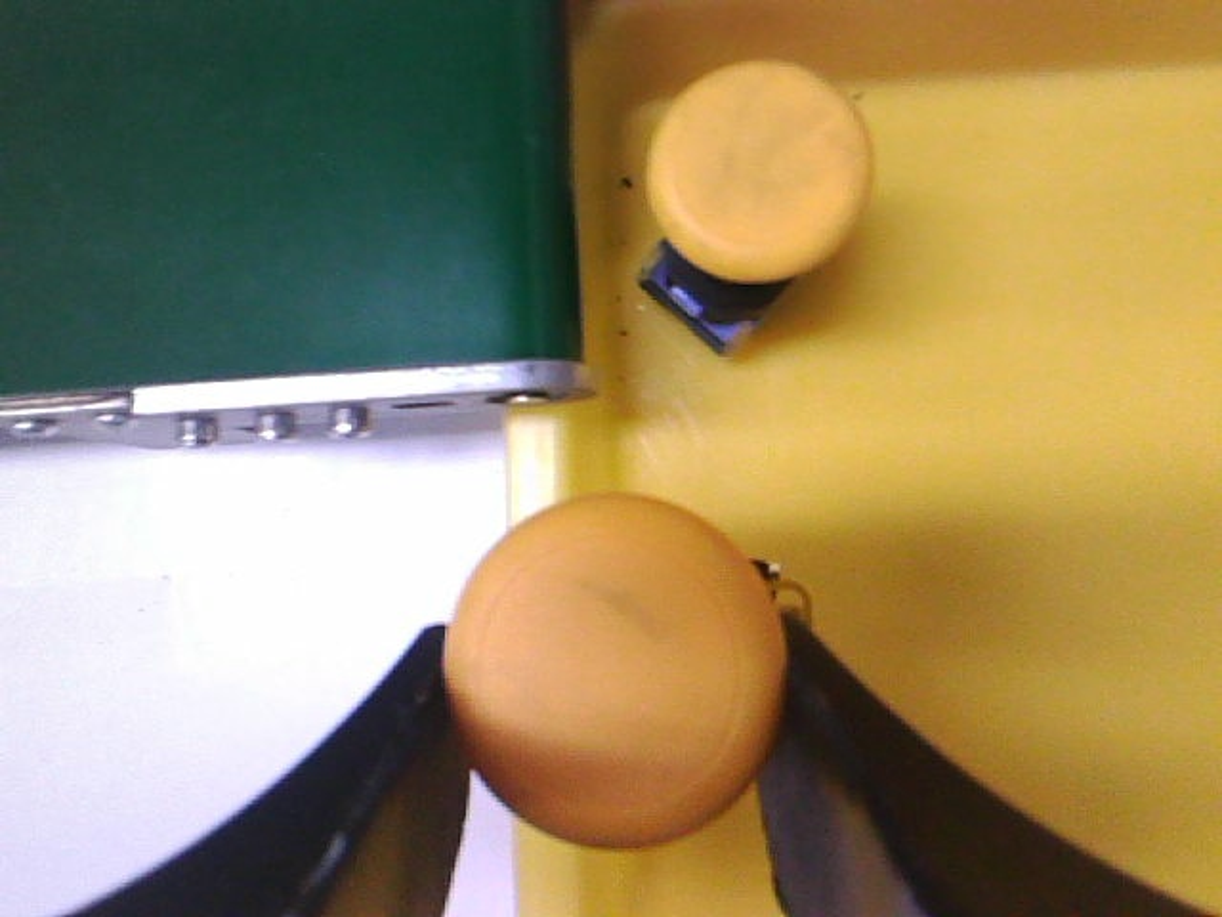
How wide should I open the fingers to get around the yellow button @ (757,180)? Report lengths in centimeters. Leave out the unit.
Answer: 3.7
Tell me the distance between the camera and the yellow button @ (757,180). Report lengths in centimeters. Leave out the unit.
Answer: 16.0
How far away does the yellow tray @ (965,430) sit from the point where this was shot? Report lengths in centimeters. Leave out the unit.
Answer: 22.8
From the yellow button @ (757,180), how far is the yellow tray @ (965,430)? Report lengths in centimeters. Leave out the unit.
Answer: 10.1
